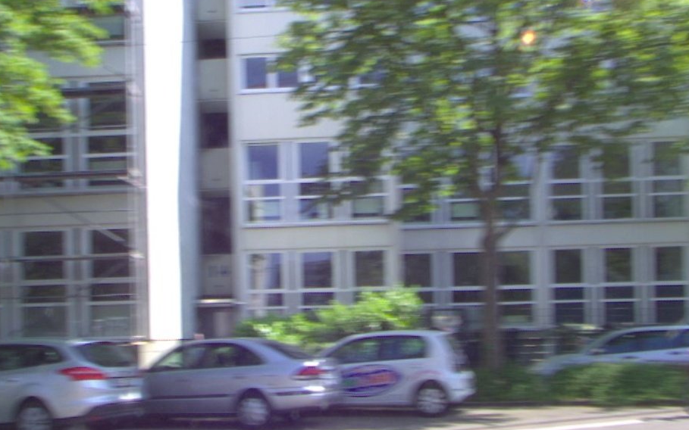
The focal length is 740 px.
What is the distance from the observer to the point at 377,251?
26215 millimetres

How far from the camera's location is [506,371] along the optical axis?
15429 mm

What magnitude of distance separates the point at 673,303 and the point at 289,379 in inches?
835

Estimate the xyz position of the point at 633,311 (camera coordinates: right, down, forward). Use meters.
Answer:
(10.44, 3.44, 27.99)

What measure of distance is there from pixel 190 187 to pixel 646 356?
15.3 meters

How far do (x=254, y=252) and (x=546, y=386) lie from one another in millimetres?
13393

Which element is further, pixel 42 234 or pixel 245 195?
pixel 245 195

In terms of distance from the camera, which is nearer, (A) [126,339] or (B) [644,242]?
(A) [126,339]

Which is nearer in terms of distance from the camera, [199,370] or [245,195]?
[199,370]

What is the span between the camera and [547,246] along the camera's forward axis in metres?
28.1

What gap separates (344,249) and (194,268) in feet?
17.3

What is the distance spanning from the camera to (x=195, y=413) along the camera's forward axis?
1144 centimetres

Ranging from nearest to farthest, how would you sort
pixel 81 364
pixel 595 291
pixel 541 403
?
pixel 81 364 → pixel 541 403 → pixel 595 291

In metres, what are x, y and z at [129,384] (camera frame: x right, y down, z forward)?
(-3.12, 2.35, 10.40)

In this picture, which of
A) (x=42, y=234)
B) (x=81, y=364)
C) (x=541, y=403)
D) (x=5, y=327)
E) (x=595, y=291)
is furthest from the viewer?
(x=595, y=291)

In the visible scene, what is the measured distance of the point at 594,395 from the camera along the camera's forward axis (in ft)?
46.4

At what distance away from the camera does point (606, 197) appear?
28.5 m

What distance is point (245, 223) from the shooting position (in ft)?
85.8

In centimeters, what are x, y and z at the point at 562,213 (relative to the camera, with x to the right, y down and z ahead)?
(852, 1, 3059)

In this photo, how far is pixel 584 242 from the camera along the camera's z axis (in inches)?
1110

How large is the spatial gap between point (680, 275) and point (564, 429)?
66.4 ft

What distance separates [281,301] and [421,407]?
45.1ft

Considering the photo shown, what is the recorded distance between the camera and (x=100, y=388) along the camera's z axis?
32.0 ft
